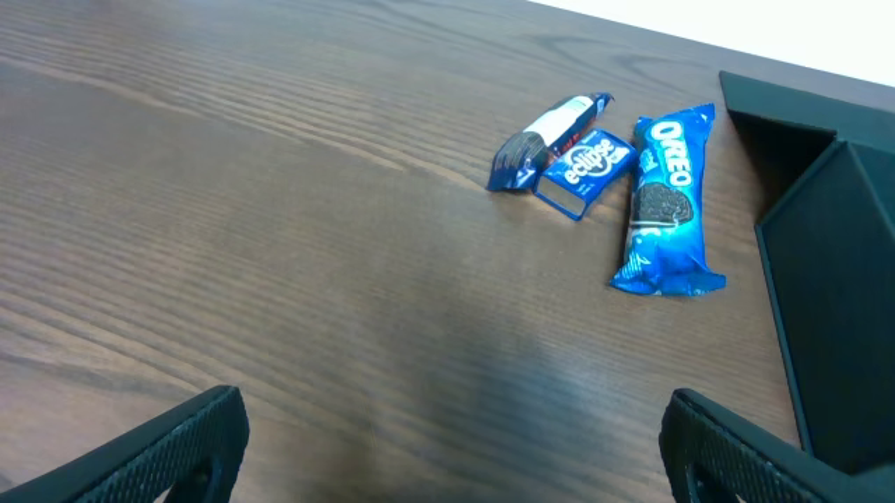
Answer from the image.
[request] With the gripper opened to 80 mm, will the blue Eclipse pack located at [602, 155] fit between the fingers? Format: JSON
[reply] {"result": true}
